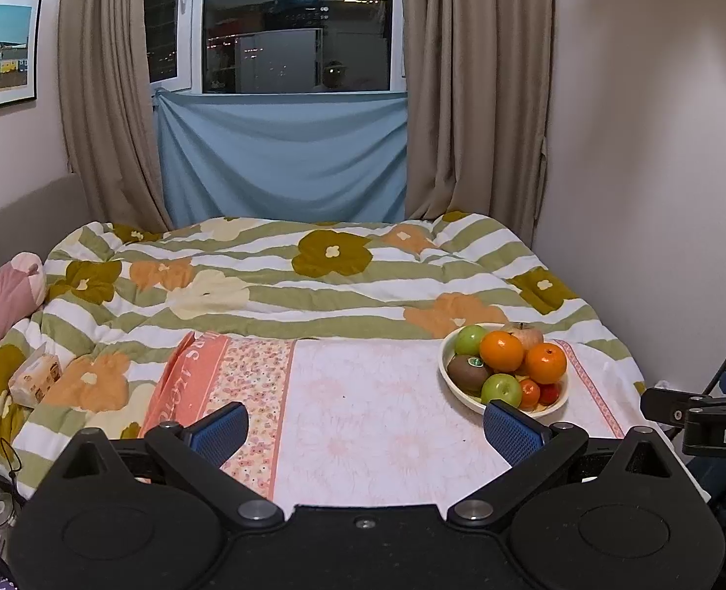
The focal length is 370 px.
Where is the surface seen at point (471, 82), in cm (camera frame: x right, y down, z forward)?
(42.0, -84.0, 122.1)

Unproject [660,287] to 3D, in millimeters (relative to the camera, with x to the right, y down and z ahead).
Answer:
(921, -44, 860)

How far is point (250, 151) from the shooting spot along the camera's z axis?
5.012 feet

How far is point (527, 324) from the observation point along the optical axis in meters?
0.903

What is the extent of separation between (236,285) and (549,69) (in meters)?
1.535

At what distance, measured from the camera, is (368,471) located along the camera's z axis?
0.370 m

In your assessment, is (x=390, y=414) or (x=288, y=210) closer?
(x=390, y=414)

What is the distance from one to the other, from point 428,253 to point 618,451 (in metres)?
1.235

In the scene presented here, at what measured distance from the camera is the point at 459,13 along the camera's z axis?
3.490 feet

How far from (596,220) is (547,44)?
0.809 m

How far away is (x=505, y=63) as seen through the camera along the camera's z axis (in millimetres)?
1236

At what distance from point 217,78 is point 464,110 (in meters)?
1.086

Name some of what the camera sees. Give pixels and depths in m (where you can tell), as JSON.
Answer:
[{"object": "tissue pack", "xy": [33, 376]}, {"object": "bowl", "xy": [445, 373], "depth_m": 0.461}, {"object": "pink plush", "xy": [6, 300]}, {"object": "green-striped flowered quilt", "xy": [283, 280], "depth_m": 1.080}]

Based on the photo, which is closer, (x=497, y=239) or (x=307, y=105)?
(x=497, y=239)

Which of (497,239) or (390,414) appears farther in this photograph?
(497,239)

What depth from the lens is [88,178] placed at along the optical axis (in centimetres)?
128.1

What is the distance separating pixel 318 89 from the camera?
4.766 ft

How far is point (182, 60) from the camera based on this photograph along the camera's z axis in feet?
4.140
